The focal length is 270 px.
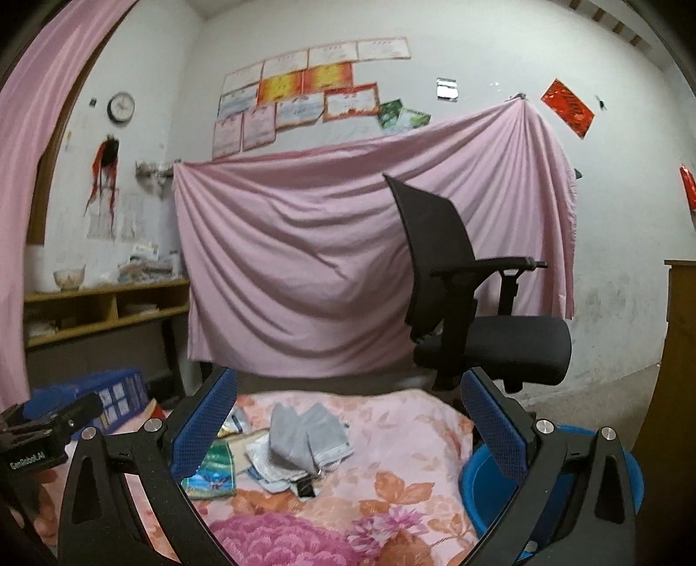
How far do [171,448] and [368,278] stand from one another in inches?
40.19

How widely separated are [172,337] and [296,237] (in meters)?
0.993

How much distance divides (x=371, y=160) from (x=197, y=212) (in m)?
0.876

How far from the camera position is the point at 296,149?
114.3 centimetres

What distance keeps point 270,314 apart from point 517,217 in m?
1.161

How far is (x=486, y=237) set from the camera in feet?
3.253

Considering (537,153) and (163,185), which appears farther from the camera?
(163,185)

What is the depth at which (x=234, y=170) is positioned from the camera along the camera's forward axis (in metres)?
1.129

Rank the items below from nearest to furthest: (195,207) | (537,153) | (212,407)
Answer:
1. (212,407)
2. (537,153)
3. (195,207)

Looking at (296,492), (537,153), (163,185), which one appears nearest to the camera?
(296,492)

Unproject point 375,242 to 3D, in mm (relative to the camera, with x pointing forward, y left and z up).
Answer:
(1058, -121, 192)

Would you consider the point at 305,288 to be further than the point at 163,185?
No

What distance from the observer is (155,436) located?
0.180 feet

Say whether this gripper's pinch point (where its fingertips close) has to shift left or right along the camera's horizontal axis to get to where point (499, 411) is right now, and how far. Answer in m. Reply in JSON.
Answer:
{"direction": "right", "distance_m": 0.050}

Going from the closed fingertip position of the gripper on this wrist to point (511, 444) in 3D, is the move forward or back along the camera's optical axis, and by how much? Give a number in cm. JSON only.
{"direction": "back", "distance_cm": 7.0}

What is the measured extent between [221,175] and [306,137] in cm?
46.0

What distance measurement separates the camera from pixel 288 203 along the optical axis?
1101 millimetres

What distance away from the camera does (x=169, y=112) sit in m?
1.241

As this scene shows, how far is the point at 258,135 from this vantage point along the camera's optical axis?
117.5 cm

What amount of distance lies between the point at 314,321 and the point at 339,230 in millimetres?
388

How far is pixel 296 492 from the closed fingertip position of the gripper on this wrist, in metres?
0.174

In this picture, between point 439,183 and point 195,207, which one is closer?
point 439,183

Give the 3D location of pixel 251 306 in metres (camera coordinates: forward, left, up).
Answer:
(1.142, 0.415, -0.071)

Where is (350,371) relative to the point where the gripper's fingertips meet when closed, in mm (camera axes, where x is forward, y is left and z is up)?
(973, -24, -306)

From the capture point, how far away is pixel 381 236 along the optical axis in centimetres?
105.1

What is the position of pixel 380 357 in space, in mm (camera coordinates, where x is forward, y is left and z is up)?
(1077, -148, -274)

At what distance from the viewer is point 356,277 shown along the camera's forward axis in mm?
1067
